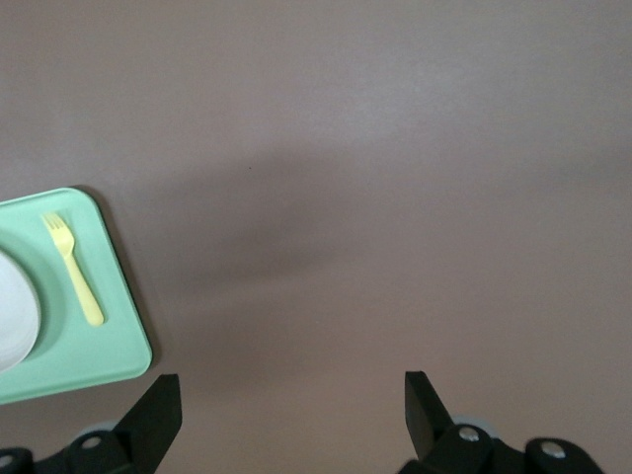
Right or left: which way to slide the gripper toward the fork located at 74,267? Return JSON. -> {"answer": "left"}
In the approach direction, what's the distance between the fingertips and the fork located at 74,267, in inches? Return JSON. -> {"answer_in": 12.7}
